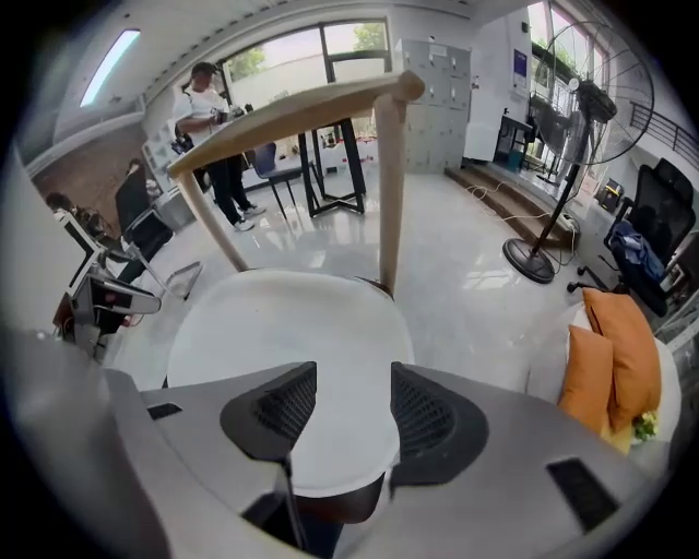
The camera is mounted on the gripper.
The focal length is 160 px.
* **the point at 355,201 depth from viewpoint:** 203 centimeters
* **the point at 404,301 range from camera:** 102 centimeters
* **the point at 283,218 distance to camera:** 200 centimeters
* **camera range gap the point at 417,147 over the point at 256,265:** 115 centimeters
